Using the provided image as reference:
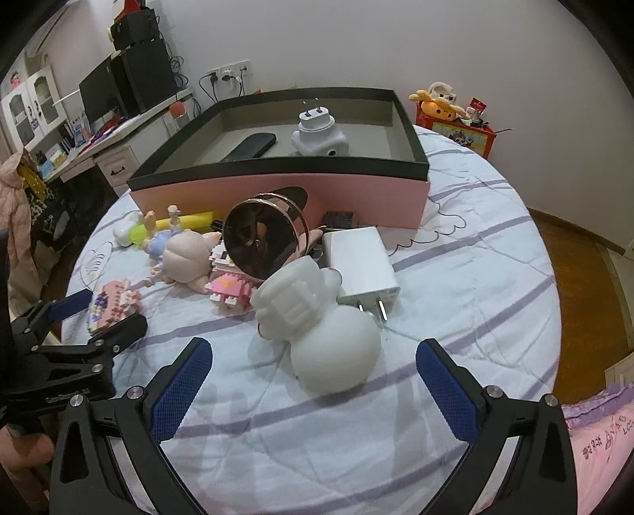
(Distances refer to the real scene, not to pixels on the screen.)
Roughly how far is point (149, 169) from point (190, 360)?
0.243 metres

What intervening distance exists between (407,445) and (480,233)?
0.174 meters

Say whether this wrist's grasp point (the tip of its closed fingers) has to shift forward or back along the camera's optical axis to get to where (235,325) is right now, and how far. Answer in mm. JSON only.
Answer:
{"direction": "forward", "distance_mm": 22}

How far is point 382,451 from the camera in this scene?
0.097 m

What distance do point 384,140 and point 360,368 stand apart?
0.930 ft

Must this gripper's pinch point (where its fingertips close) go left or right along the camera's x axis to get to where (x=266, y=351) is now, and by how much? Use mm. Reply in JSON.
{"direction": "left", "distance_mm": 29}

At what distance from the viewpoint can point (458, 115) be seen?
2.303 feet

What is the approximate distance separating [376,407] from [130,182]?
0.287m

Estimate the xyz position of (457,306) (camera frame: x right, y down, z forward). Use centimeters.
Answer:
(9.6, 2.3, 14.0)

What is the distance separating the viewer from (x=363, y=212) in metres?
0.182

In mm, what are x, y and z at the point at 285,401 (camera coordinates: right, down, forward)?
(-15, 70, 119)

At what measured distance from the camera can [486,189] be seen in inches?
8.13

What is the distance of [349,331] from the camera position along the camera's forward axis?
10.5cm

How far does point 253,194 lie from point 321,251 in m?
0.074

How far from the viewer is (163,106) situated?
796mm

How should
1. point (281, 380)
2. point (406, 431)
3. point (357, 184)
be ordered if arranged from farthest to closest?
point (357, 184) > point (281, 380) > point (406, 431)

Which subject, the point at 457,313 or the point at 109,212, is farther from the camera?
the point at 109,212

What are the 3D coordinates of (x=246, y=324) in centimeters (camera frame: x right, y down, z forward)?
(-4.2, 3.4, 15.0)

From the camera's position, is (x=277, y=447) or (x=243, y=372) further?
(x=243, y=372)

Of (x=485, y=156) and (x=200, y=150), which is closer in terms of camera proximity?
(x=200, y=150)

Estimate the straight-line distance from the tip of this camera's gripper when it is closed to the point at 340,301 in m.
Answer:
0.026

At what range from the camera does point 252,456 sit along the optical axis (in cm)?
10.1

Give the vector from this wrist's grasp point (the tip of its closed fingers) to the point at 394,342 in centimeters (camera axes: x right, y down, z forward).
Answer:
(4.7, 0.5, 0.4)

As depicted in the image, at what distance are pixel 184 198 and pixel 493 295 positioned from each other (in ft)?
0.881

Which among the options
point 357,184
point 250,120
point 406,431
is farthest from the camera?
point 250,120

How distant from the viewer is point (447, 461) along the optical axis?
86 mm

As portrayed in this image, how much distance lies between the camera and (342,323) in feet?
0.351
